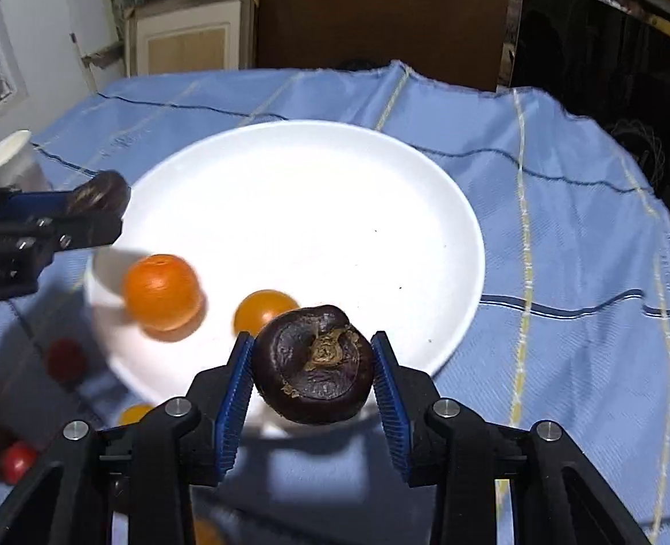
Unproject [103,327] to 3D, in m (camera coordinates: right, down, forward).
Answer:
(-0.128, 0.033, 0.165)

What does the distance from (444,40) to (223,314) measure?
3.553ft

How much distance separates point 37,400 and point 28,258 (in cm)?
15.7

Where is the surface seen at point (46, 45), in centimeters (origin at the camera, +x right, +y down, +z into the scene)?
(-108.6, -84.7, 78.2)

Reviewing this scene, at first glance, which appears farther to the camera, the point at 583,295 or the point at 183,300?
the point at 583,295

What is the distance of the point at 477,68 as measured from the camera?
2.996 feet

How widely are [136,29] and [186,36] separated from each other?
0.290m

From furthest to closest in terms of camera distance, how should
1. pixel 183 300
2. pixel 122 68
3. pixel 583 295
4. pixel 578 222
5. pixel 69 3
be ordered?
pixel 122 68, pixel 69 3, pixel 578 222, pixel 583 295, pixel 183 300

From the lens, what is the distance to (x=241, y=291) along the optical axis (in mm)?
218

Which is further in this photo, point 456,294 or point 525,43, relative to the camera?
point 525,43

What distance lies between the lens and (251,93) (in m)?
0.412

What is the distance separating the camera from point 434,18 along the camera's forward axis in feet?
2.767

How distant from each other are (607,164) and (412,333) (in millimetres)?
334

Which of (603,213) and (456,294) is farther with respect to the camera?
(603,213)

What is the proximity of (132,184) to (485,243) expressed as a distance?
32.5 centimetres

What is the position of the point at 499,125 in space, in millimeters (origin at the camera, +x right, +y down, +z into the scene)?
(183, -158, 335)

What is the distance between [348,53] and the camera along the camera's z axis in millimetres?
1005

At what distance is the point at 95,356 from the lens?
189 mm

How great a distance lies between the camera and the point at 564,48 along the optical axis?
0.696m

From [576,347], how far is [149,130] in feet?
1.585

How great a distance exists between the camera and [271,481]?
0.152m

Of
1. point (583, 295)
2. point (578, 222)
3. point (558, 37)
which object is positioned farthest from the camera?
point (558, 37)

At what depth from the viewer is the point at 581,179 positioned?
0.292m
